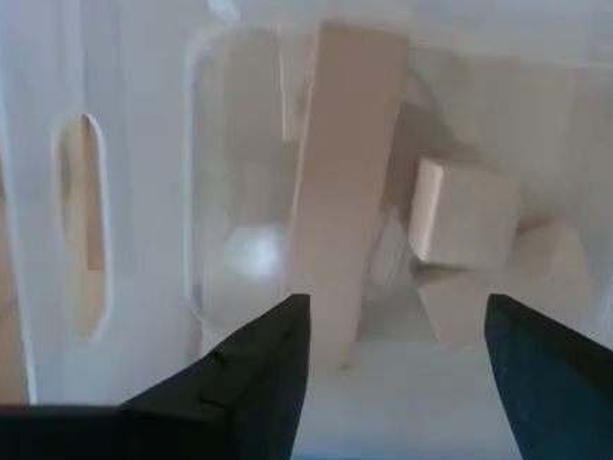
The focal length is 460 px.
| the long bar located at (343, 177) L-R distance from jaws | 17 mm to the left |
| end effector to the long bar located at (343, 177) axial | 54 mm |
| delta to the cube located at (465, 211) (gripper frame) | 22 mm to the right; 14 mm up; 42 mm forward |
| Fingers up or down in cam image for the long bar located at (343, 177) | Up |
